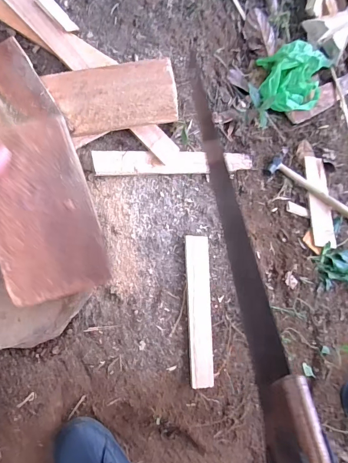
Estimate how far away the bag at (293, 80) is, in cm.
74.6
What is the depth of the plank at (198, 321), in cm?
56.2
